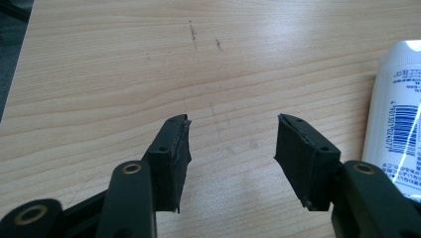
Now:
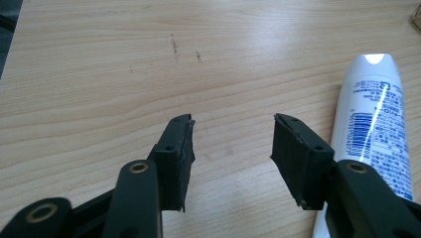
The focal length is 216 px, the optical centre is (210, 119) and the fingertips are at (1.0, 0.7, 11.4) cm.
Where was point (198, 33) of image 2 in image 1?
[217, 19]
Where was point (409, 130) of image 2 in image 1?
out of view
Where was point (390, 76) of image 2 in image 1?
out of view
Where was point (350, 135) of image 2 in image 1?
[391, 129]
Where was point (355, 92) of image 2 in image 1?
[396, 82]
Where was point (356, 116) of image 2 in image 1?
[398, 109]
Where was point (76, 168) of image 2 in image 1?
[93, 158]
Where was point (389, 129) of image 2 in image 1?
out of view
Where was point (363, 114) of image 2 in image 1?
[406, 106]
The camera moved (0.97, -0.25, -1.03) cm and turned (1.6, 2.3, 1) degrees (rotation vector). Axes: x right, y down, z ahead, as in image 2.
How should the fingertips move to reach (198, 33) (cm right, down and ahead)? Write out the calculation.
Match in image 1: (217, 19)
Lens distortion: small
Corrected for the turn = (217, 19) rotated by (-1.6, -2.3, -1) degrees = (207, 26)
Shift in x = 207 − 198 = 9 px, too small to triangulate
Depth by eye ≈ 22.8 cm
Right of the camera = (x − centre x) × depth / focal length = (198 − 210) × 22.8 / 216 = -1.3 cm
Down from the camera = (y − centre y) × depth / focal length = (33 − 119) × 22.8 / 216 = -9.1 cm
From the fingertips = (right, down, depth) − fingertips = (-1.3, -9.1, 22.8) − (1.0, 0.7, 11.4) = (-2.3, -9.8, 11.4) cm
Would the fingertips close on that exact spot? no
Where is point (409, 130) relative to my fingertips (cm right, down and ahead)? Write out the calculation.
Match in image 1: out of view, so can't triangulate
Depth by eye ≈ 17.7 cm
Right of the camera ≈ 16.5 cm
Down from the camera ≈ 0.9 cm
From the fingertips = (right, down, depth) − fingertips = (16.5, 0.9, 17.7) − (1.0, 0.7, 11.4) = (15.5, 0.2, 6.3) cm
Would the fingertips close on that exact spot? no
